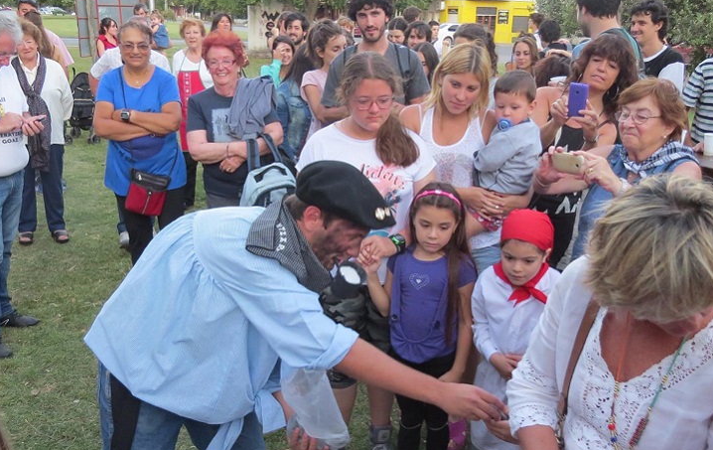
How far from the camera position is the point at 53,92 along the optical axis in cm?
602

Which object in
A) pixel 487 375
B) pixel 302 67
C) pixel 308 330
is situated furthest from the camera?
pixel 302 67

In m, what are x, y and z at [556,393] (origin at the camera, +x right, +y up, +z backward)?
(0.68, -0.57, -2.07)

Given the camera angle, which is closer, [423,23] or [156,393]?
[156,393]

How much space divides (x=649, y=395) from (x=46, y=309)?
466 cm

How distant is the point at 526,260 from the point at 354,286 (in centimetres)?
88

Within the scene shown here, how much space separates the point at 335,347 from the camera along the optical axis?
6.05 feet

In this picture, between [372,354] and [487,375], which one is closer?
[372,354]

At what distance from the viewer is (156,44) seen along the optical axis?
372 inches

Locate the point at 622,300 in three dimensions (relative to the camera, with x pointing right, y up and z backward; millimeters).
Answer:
(694, -197, -1590)

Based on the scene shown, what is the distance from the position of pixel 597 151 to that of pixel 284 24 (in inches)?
249

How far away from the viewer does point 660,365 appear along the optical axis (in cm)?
175

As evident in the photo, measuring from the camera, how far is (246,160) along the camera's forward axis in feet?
14.7

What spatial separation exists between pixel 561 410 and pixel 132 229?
3940 mm

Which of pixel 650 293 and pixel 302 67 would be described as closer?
pixel 650 293

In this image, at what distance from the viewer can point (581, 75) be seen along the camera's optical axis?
153 inches

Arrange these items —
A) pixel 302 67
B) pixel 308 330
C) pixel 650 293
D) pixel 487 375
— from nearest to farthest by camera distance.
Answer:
pixel 650 293, pixel 308 330, pixel 487 375, pixel 302 67

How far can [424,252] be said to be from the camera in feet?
10.3

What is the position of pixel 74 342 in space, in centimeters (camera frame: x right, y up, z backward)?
(-205, -85, -452)

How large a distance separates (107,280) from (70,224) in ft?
5.90

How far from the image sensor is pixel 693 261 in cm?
150

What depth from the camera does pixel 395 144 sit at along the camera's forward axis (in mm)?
3360

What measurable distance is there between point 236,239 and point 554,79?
434 cm
